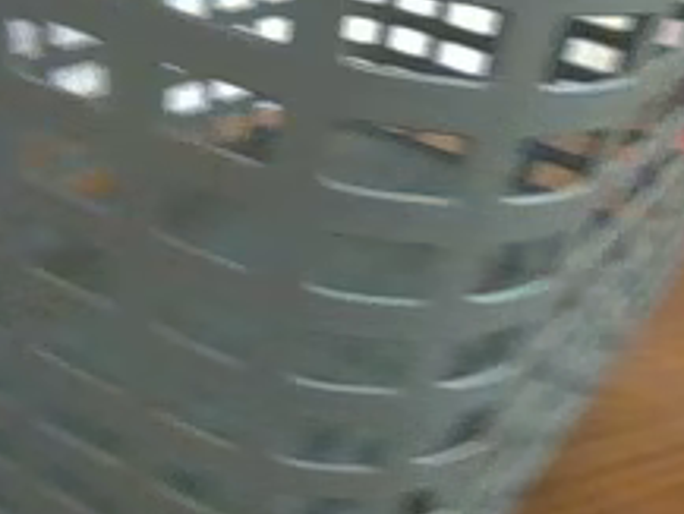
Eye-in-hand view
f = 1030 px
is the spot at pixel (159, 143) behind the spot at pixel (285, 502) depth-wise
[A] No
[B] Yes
A
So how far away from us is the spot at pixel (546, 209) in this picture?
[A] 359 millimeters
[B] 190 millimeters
B
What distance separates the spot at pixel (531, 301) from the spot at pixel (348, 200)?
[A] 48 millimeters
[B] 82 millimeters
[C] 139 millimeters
A
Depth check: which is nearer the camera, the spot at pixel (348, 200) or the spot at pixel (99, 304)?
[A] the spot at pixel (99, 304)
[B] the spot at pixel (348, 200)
B
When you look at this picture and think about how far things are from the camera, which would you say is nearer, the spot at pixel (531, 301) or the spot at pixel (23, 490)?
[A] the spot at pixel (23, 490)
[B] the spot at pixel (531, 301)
B
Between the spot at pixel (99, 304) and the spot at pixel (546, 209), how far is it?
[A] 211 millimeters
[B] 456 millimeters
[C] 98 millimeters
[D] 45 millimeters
C
